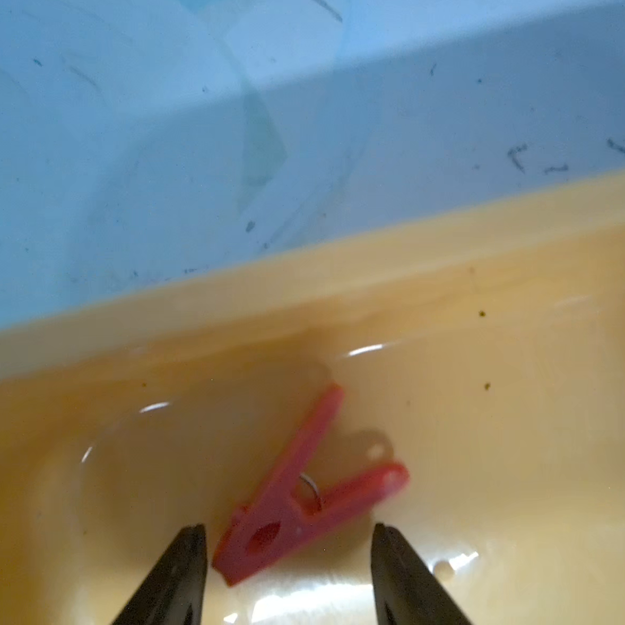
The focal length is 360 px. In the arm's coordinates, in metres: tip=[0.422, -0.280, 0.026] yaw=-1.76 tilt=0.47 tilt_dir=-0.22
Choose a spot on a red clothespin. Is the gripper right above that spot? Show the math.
Red clothespin: at (280, 522)
Spot straight below the gripper: (289, 524)
Error right in the image ≈ -0.002 m
Error up in the image ≈ 0.001 m
Image right, in the arm's axes = (cos(yaw), sin(yaw)) = (cos(-1.76), sin(-1.76)) = (-0.188, -0.982)
Image up, in the arm's axes = (-sin(yaw), cos(yaw)) = (0.982, -0.188)
Move = error right × image right + error up × image up = -0.002 × (-0.188, -0.982) + 0.001 × (0.982, -0.188) = (0.001, 0.002) m
Goal = tip + move = (0.422, -0.280) + (0.001, 0.002) = (0.423, -0.278) m
Length of the move = √(0.001² + 0.002²) = 0.002 m
Lined up (within 0.02 m)? 0.002 < 0.02, so yes
